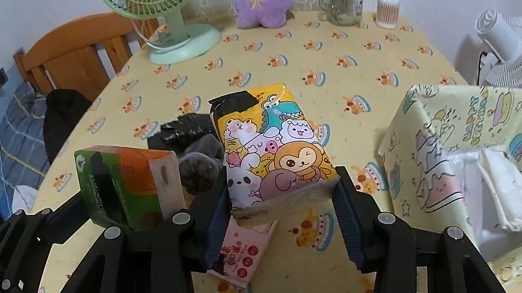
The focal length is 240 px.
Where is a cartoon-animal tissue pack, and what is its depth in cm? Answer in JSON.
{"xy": [279, 170], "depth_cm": 10.2}
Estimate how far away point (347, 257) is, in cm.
16.7
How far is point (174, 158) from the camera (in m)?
0.105
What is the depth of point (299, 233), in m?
0.189
